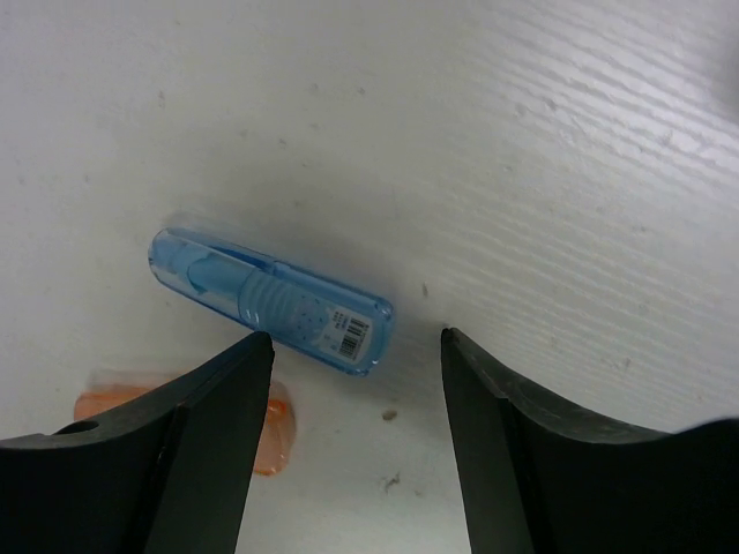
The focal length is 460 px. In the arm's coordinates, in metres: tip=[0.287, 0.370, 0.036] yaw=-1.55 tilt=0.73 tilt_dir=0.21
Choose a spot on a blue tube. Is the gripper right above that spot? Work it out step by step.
Blue tube: at (271, 302)
Going straight down, the gripper lands at: (355, 339)
Gap right in the picture ≈ -0.026 m
Gap up in the picture ≈ 0.014 m
Picture right, in the arm's axes = (cos(yaw), sin(yaw)) = (cos(-1.55), sin(-1.55)) = (0.021, -1.000)
Picture up, in the arm's axes = (-sin(yaw), cos(yaw)) = (1.000, 0.021)
Move = gap right × picture right + gap up × picture up = -0.026 × (0.021, -1.000) + 0.014 × (1.000, 0.021) = (0.013, 0.026) m
Goal = tip + move = (0.287, 0.370) + (0.013, 0.026) = (0.300, 0.396) m
Length of the move = √(0.013² + 0.026²) = 0.029 m
Lined up (within 0.02 m)? 0.029 ≥ 0.02, so no
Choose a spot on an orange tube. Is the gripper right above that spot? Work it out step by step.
Orange tube: at (275, 433)
Going straight down, the gripper lands at: (355, 339)
Gap right in the picture ≈ -0.032 m
Gap up in the picture ≈ -0.037 m
Picture right, in the arm's axes = (cos(yaw), sin(yaw)) = (cos(-1.55), sin(-1.55)) = (0.021, -1.000)
Picture up, in the arm's axes = (-sin(yaw), cos(yaw)) = (1.000, 0.021)
Move = gap right × picture right + gap up × picture up = -0.032 × (0.021, -1.000) + (-0.037) × (1.000, 0.021) = (-0.038, 0.031) m
Goal = tip + move = (0.287, 0.370) + (-0.038, 0.031) = (0.249, 0.401) m
Length of the move = √((-0.038)² + 0.031²) = 0.049 m
Lined up (within 0.02 m)? 0.049 ≥ 0.02, so no
